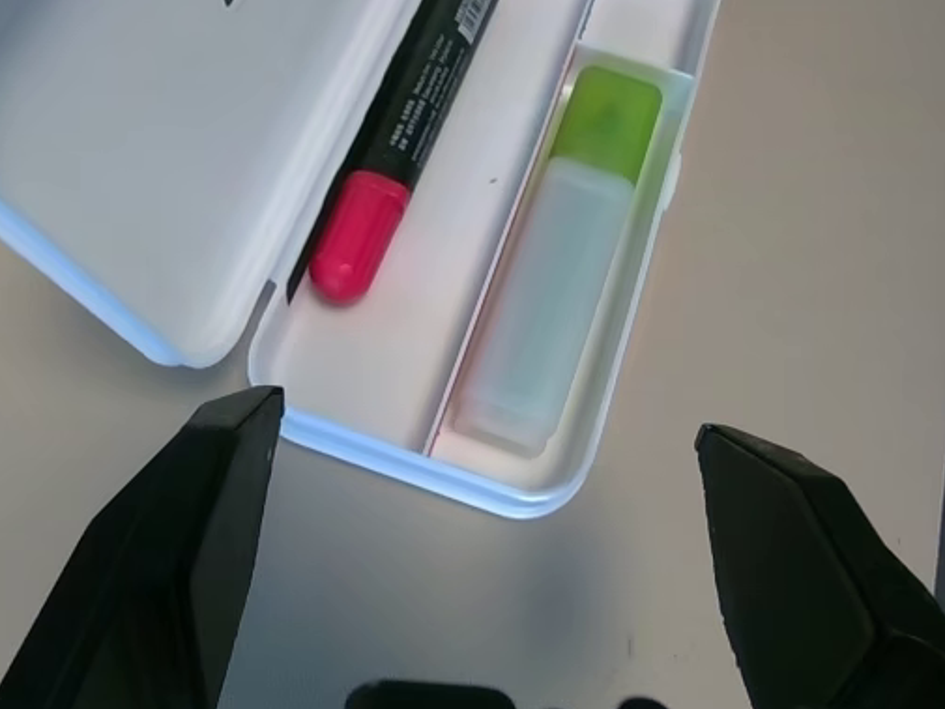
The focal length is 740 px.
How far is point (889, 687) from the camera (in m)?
0.074
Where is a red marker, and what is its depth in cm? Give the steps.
Location: (433, 58)
Edge pixels: (372, 107), (437, 136)
Size in pixels = √((437 − 372)² + (136 − 107)²) = 71 px
Actual size ≈ 1.9 cm
Depth = focal length × actual size ÷ size in pixels = 740 × 1.9 ÷ 71 = 19.8 cm
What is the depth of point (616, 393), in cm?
19.1
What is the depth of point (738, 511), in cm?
10.7
